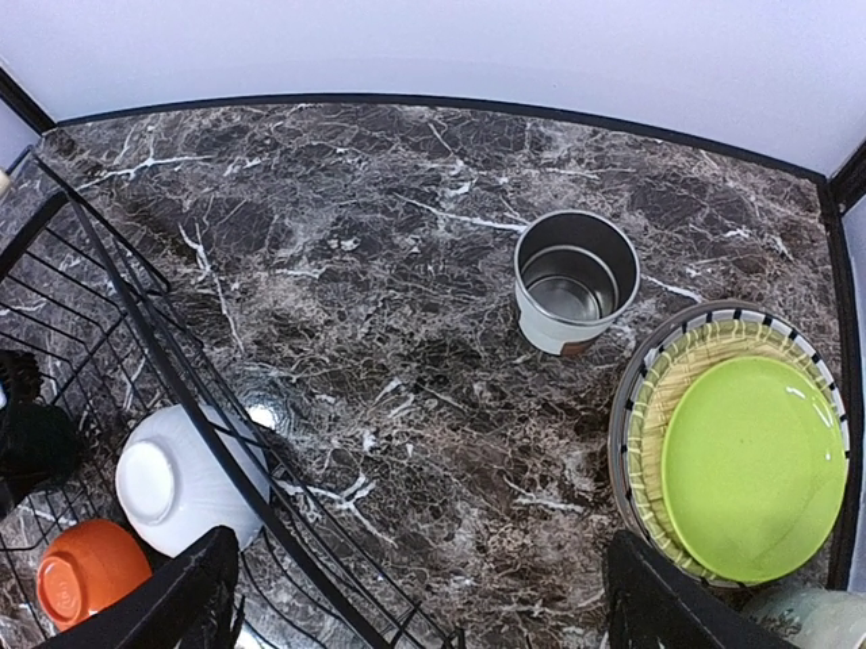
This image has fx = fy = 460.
Left/right direction to push the lime-green plate @ (753, 453) to the bowl @ (95, 564): left.
Since the lime-green plate @ (753, 453) won't move, the small white cup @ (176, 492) must go to the right in the image to meet it.
The vertical direction in the picture that takes the bowl @ (95, 564) to the lime-green plate @ (753, 453) is up.
